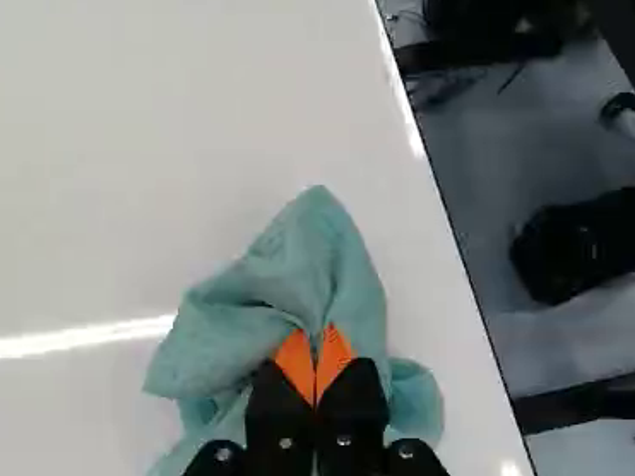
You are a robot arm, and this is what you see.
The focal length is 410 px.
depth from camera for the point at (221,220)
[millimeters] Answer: I'd estimate 306 millimeters.
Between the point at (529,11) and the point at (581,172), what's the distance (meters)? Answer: About 0.536 meters apart.
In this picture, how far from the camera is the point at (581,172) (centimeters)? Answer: It's about 128.3 centimeters away.
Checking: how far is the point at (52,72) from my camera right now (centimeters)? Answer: Roughly 34.7 centimeters from the viewpoint.
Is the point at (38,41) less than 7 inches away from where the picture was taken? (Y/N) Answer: N
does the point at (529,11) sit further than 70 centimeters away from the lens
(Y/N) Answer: Y
